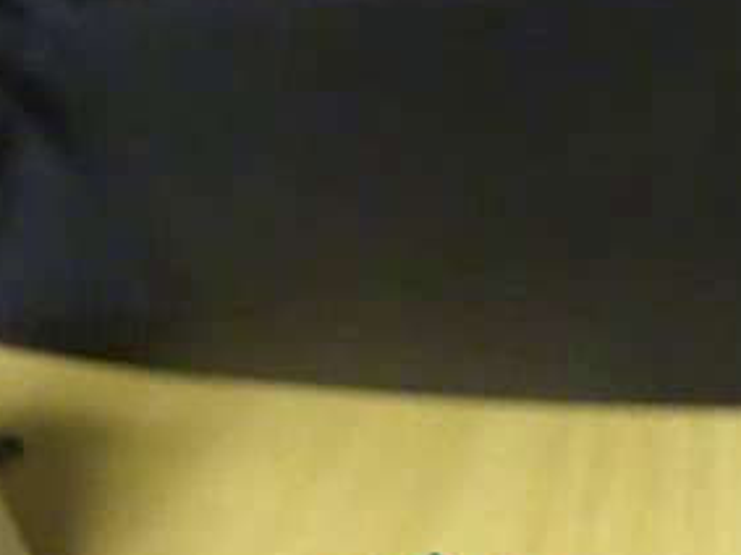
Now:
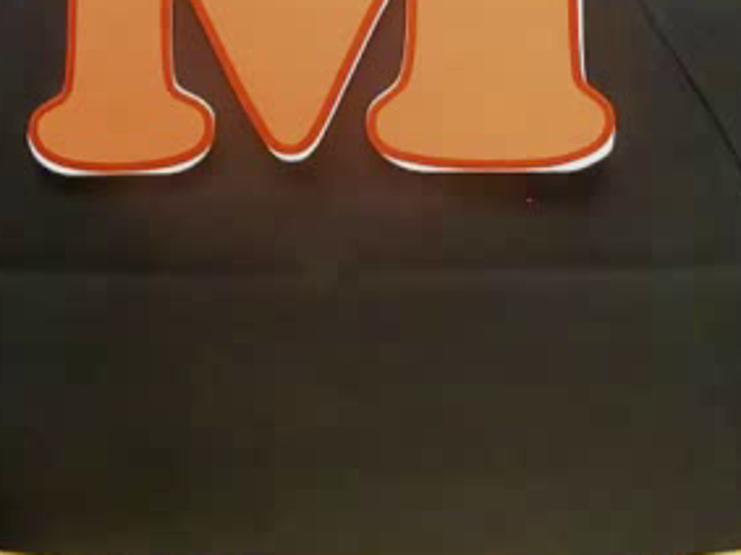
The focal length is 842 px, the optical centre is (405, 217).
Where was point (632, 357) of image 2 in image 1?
out of view
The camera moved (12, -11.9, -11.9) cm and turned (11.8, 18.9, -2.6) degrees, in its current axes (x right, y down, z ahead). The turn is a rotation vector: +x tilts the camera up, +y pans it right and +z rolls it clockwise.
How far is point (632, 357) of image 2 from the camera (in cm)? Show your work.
Match in image 1: out of view, so can't triangulate
Depth by eye ~ 63.8 cm
